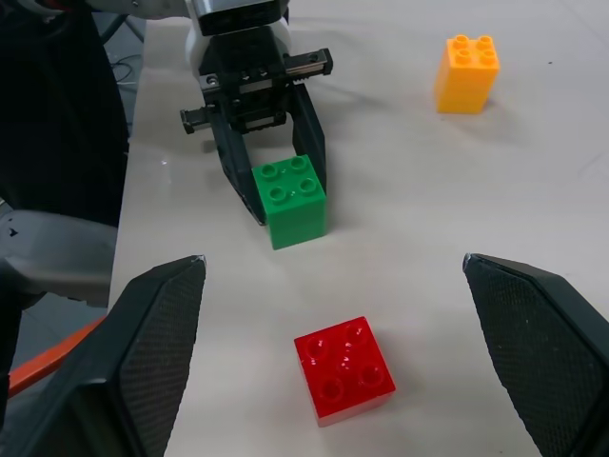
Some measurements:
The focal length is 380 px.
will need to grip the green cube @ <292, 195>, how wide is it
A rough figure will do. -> 29 millimetres
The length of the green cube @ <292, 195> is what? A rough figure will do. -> 43 millimetres
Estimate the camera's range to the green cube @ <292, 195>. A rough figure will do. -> 179 millimetres
